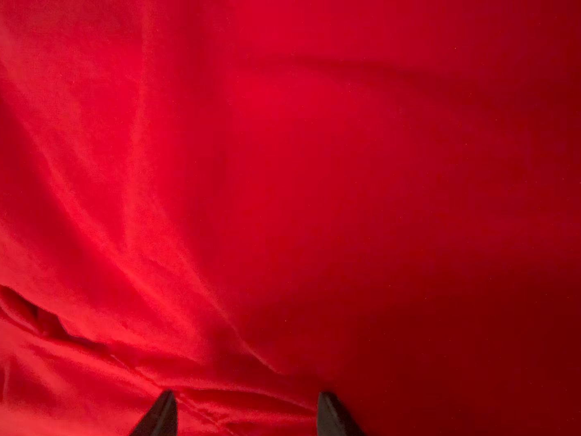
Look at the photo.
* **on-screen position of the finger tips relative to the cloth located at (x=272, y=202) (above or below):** below
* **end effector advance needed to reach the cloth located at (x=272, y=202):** 1 in
